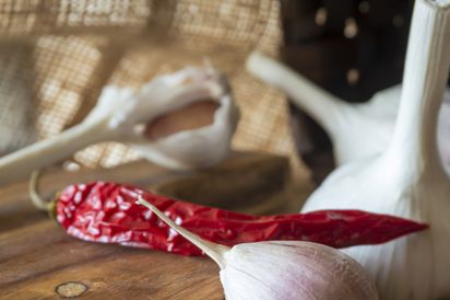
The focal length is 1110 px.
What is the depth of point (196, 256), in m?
0.290
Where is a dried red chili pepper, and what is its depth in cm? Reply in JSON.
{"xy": [208, 221], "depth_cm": 29.5}
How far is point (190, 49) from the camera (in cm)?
43.6
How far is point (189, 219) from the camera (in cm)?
29.6
